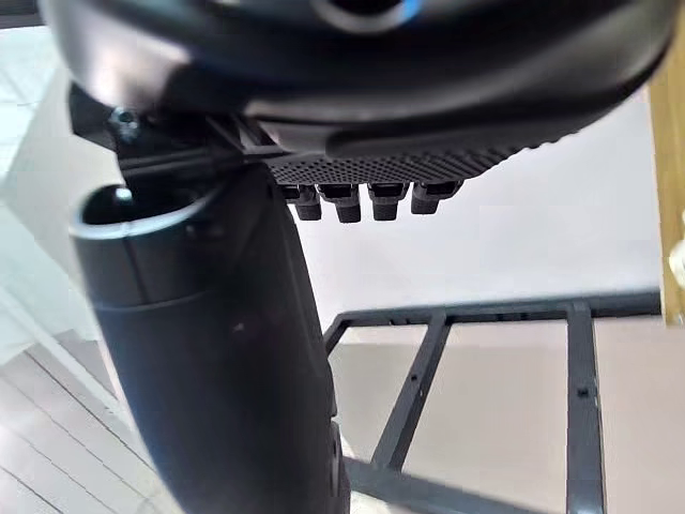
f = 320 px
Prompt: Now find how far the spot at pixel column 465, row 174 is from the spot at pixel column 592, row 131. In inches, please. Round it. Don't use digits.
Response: thirteen inches

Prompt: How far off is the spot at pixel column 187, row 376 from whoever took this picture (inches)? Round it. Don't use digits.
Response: two inches

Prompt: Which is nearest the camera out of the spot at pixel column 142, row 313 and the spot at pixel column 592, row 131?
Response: the spot at pixel column 142, row 313

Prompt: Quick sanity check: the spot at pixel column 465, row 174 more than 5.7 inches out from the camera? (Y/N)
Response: N

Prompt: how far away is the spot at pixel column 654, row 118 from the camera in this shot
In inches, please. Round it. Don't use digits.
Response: ten inches

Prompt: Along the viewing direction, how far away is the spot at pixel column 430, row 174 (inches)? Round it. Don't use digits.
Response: three inches

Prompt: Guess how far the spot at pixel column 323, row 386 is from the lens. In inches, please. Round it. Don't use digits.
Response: three inches

